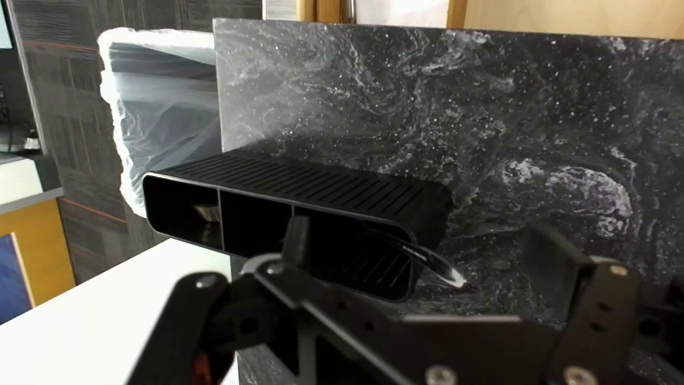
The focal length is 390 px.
How much distance separates the camera from the spot at (221, 68)? I need it in centimeters. -> 41.9 cm
Can you see whether the spot at (307, 160) or the spot at (88, 224) is farther from the camera? -> The spot at (88, 224)
What's the camera's distance to the spot at (95, 243)? I need it in centimeters. -> 246.1 cm
Looking at this photo, what's the depth of the spot at (46, 203)? I need it in centimeters. -> 249.3 cm
Which one is farther, camera-wise: the spot at (666, 96) or the spot at (271, 173)? -> The spot at (271, 173)
The spot at (46, 203) to the spot at (666, 96), how far? I need it in centimeters. -> 307.2 cm
